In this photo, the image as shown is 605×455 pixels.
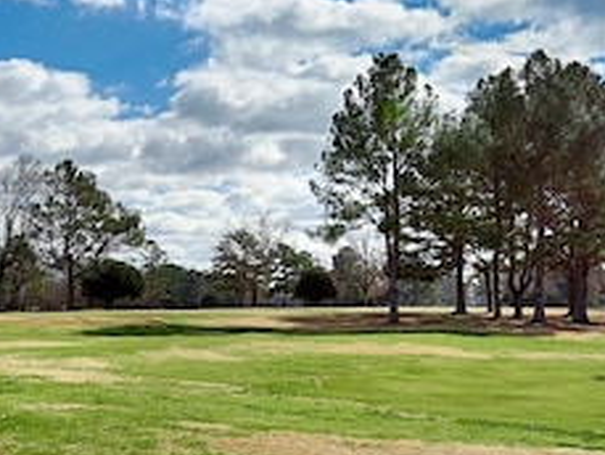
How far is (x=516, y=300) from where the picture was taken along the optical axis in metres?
58.3

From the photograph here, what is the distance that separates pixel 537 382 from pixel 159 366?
963 centimetres

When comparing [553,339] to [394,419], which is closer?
[394,419]

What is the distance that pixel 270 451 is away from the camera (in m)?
10.1

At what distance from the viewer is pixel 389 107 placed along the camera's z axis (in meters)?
52.6

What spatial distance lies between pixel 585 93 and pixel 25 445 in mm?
45133

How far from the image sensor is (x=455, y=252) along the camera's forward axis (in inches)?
2166

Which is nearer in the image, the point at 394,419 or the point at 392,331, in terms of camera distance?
the point at 394,419

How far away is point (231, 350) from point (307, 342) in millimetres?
6080

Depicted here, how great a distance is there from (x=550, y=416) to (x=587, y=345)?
25158mm

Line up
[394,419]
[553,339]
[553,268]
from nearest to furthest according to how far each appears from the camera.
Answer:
[394,419], [553,339], [553,268]

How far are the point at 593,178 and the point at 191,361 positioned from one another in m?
30.2

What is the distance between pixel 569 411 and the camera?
1684cm

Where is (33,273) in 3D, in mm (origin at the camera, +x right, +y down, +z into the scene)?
(-24325, 4197, 76714)

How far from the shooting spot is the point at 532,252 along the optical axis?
5176 cm

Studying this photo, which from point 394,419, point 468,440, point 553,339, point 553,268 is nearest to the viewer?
point 468,440

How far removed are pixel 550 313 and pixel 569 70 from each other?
26.4 meters

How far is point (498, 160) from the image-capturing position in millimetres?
50830

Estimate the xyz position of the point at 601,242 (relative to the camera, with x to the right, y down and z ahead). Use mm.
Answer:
(15556, 1017, 49301)

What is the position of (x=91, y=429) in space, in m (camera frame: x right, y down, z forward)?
(-2.76, 2.64, 11.01)

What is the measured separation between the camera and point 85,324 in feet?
158

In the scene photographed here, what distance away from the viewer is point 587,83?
5033cm
